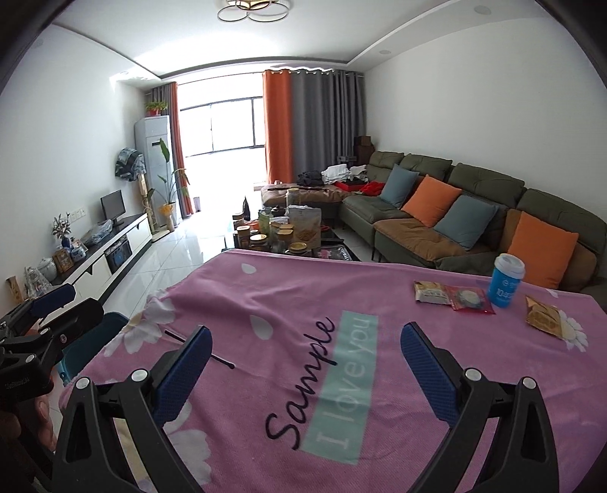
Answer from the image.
[INFO] depth of the spot at pixel (x=245, y=69): 251 cm
[INFO] depth order the spot at pixel (x=245, y=200) vs the spot at pixel (x=358, y=69) - farther: The spot at pixel (x=358, y=69)
[INFO] depth of the spot at pixel (x=266, y=88): 277 cm
[INFO] the spot at pixel (x=220, y=156) depth (from camera): 374 cm
[INFO] viewer distance to the spot at pixel (x=236, y=174): 396 cm
[INFO] distance from camera to the spot at pixel (x=380, y=326): 27 cm
[INFO] distance the spot at pixel (x=266, y=88) to the spot at pixel (x=380, y=326): 378 cm
